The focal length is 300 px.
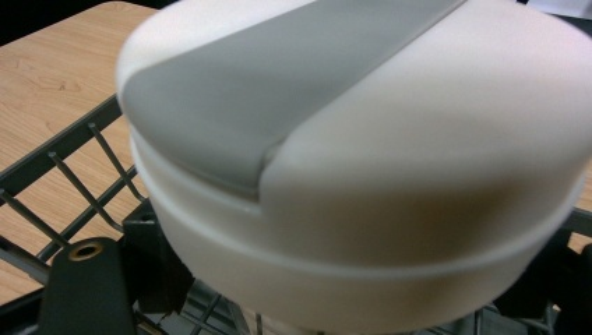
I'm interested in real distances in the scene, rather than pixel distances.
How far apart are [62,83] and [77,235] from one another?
0.209 metres

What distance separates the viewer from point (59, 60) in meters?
0.355

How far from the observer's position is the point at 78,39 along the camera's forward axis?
390 mm

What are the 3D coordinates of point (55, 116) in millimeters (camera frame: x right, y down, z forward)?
(-230, -48, 288)

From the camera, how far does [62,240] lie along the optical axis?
0.421 feet

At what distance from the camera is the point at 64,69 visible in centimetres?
34.3

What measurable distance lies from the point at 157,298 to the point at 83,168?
0.219 m

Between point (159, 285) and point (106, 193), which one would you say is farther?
point (106, 193)

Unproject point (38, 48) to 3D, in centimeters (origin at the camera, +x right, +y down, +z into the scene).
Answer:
(-31.8, -14.7, 37.3)

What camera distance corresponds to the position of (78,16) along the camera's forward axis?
43.6cm

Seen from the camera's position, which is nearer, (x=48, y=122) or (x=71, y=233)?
(x=71, y=233)

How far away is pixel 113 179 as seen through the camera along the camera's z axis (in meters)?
0.237

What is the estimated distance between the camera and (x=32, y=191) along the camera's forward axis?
0.748ft

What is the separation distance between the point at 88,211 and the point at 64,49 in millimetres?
334

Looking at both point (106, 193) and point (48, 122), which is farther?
point (48, 122)

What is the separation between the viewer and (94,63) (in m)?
0.351

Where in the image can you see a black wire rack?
[63, 161]

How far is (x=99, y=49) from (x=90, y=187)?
230mm
